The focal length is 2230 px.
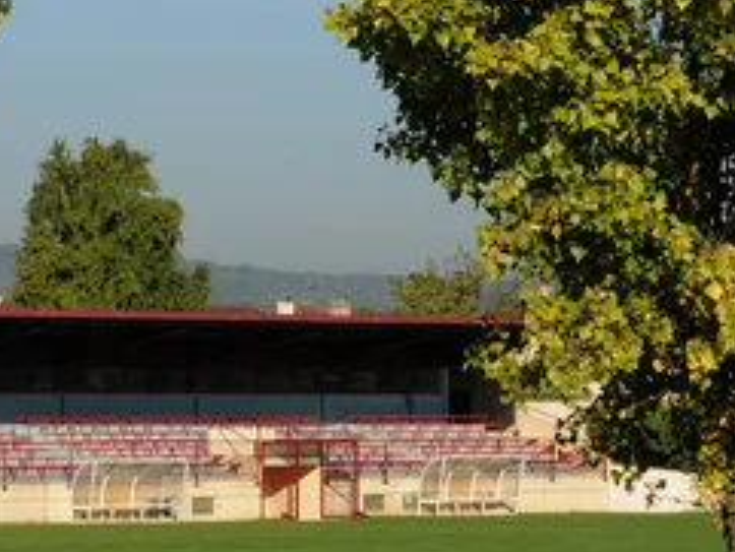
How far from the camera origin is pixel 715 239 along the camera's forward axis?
1217cm

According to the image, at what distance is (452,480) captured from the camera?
66.2 meters

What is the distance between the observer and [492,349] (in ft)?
39.9

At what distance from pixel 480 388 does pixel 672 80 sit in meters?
67.9

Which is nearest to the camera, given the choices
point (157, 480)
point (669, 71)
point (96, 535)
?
point (669, 71)

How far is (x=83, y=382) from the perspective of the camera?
224 ft

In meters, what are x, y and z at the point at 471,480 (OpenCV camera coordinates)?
(3.06, 6.04, 66.09)

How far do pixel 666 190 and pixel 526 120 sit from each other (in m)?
0.96

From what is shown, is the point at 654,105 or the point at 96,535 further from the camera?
the point at 96,535

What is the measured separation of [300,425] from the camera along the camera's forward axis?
6803 centimetres

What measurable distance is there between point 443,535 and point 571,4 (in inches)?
1634

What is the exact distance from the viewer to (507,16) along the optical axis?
12.0 meters

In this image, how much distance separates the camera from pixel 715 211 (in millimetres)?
12309

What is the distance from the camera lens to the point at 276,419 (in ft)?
227

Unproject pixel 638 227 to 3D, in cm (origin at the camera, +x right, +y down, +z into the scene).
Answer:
(134, -24, 1121)

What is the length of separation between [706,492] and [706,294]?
1.24 m

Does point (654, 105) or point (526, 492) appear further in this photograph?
point (526, 492)

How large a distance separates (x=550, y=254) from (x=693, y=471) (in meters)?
1.70

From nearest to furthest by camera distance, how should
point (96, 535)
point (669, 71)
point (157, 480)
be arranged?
point (669, 71) < point (96, 535) < point (157, 480)

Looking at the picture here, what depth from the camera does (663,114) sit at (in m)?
11.4

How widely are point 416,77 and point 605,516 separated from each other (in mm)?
50932

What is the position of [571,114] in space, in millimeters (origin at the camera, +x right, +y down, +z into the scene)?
(999, -791, 11118)

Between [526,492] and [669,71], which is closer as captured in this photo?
[669,71]
